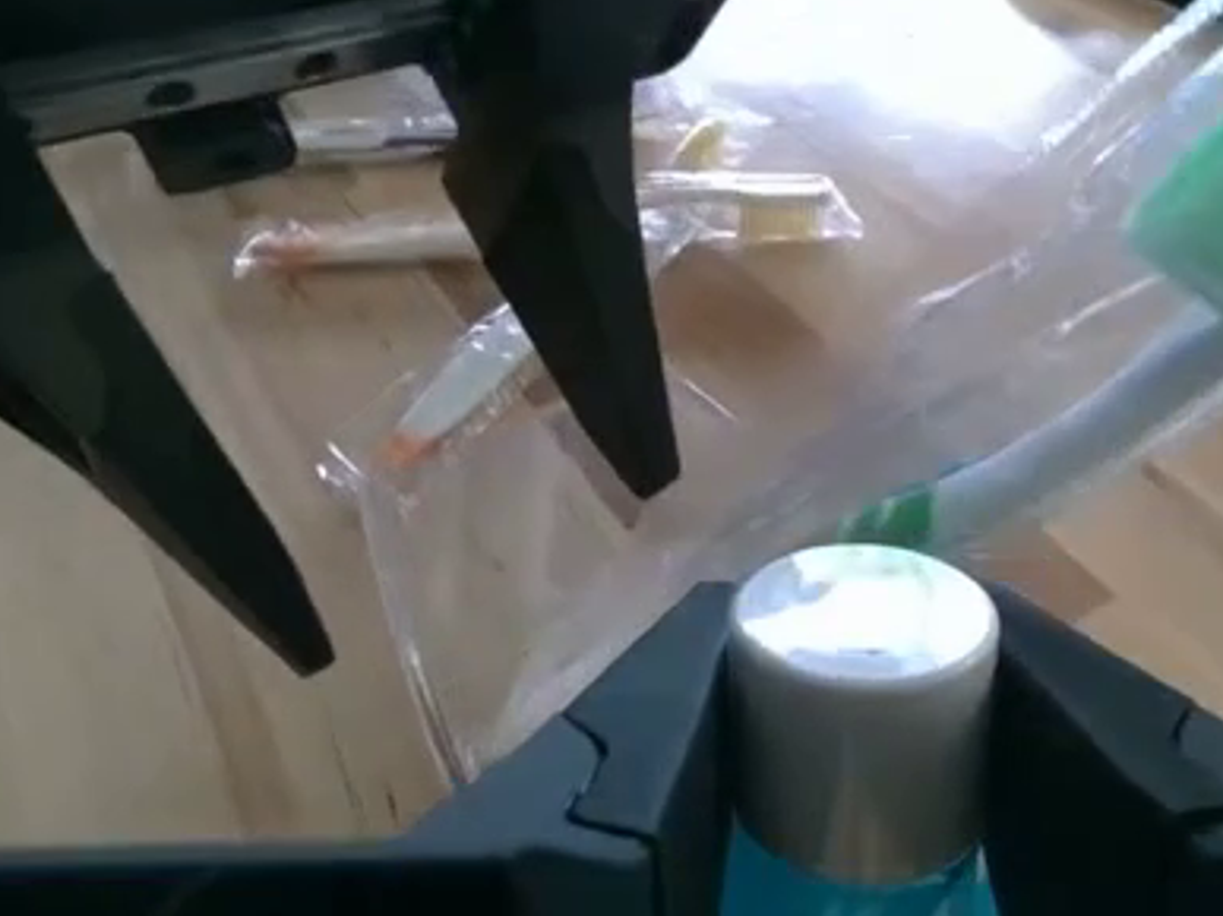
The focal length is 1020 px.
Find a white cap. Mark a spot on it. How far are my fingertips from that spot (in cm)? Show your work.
Where the fingertips would meet: at (855, 614), depth ≈ 10.9 cm
White cap: at (857, 617), depth ≈ 8.6 cm
Ahead = object depth − fingertip depth = 8.6 − 10.9 = -2.3 cm
Right of the fingertips ≈ -0.2 cm
Down from the fingertips ≈ -0.4 cm
Distance = √(ahead² + right² + down²) = √((-2.3)² + (-0.2)² + (-0.4)²) = 2.3 cm
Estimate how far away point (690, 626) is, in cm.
9.1
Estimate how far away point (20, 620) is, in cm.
21.8
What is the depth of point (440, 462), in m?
0.258
